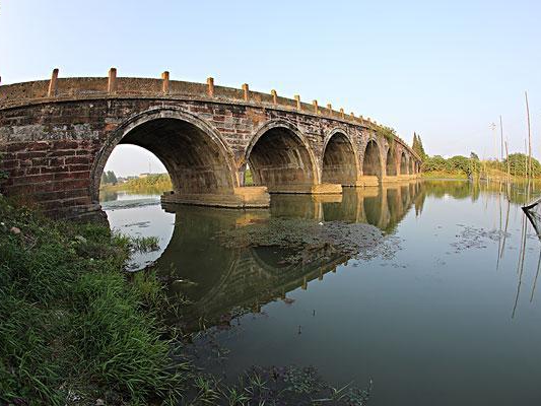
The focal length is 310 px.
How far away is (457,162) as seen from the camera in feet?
181

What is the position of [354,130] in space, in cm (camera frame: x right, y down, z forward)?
(722, -624, 2684)

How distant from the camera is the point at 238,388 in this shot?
2.70 metres

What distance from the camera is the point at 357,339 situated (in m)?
3.49

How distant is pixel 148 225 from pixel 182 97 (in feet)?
18.7

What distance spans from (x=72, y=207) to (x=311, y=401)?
10.3 meters

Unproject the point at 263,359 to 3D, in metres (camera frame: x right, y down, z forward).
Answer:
(-0.07, 1.58, 3.14)

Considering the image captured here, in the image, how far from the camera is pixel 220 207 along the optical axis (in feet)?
52.0

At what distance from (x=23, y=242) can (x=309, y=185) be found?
59.5 feet

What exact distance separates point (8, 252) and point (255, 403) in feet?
11.6

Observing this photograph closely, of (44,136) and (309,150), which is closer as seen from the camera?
(44,136)

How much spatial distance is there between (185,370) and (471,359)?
2.77 meters

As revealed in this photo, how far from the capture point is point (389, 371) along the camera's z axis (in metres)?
2.91

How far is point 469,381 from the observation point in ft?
9.05

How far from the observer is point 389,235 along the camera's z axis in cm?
882

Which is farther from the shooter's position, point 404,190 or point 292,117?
point 404,190

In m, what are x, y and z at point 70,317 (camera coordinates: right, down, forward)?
(-2.07, 1.18, 3.18)

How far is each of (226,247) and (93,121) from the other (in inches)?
284

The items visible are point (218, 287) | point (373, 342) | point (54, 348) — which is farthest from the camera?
point (218, 287)

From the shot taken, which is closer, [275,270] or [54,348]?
[54,348]

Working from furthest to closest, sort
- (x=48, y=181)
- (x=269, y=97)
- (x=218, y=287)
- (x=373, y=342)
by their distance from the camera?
(x=269, y=97)
(x=48, y=181)
(x=218, y=287)
(x=373, y=342)

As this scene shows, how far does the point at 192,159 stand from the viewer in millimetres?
16660

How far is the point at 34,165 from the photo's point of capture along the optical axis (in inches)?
385
